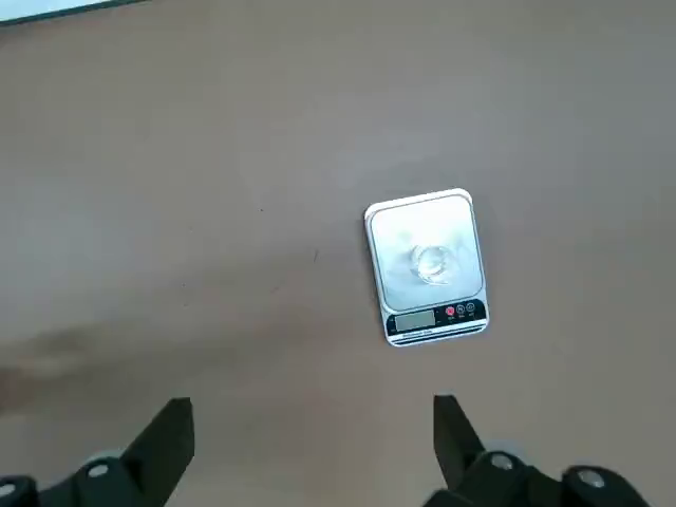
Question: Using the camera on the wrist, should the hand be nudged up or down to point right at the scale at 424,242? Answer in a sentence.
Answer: The answer is up.

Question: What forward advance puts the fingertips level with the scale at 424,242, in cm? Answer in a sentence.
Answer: I'd say 39.9 cm.

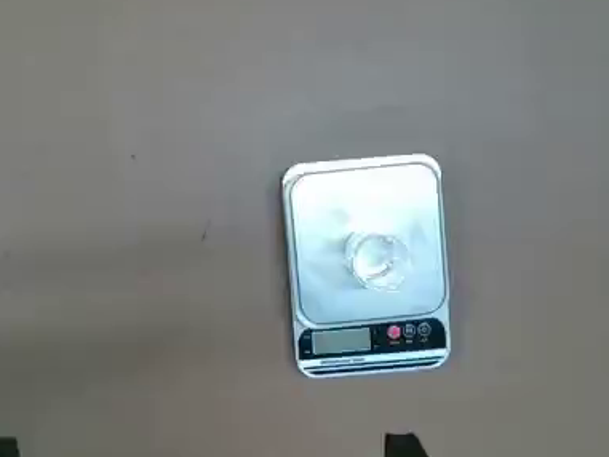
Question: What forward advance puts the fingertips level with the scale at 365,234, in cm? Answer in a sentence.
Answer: I'd say 41.4 cm.

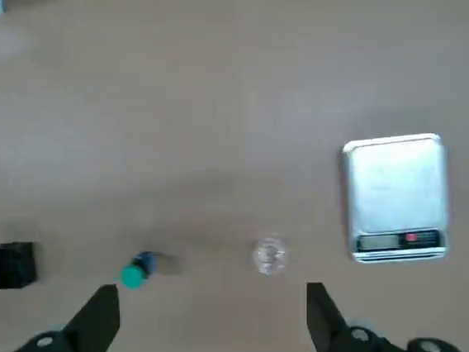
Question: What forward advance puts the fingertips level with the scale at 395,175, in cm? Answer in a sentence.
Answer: I'd say 34.8 cm.

